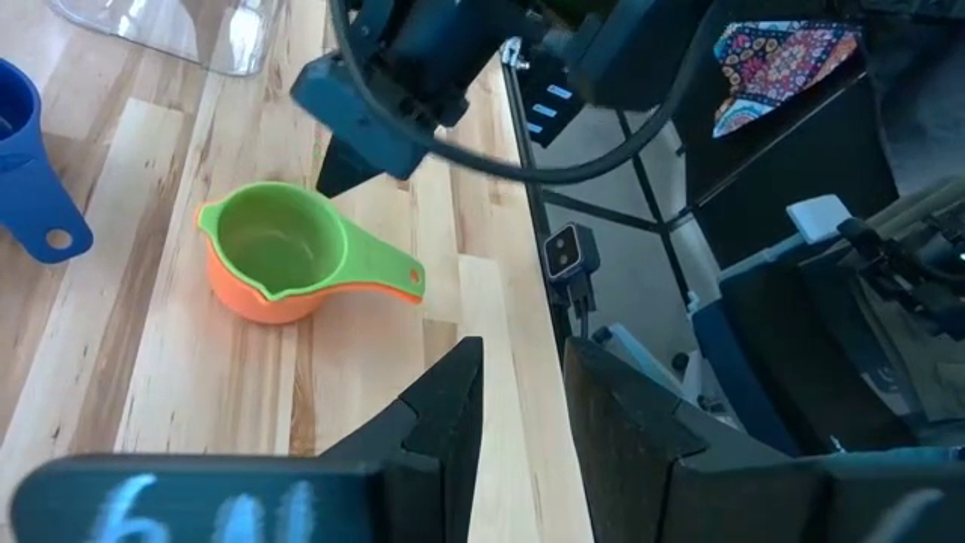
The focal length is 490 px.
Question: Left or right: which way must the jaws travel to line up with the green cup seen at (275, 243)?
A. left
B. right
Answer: A

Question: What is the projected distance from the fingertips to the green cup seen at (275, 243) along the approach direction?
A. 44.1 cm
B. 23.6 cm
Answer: B

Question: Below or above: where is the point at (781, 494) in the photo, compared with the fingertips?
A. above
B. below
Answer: B

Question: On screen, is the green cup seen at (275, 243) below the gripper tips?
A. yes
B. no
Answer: B

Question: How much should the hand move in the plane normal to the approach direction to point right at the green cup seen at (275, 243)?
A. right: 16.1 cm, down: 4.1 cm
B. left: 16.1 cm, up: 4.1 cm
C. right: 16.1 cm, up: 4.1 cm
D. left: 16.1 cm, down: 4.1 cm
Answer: D

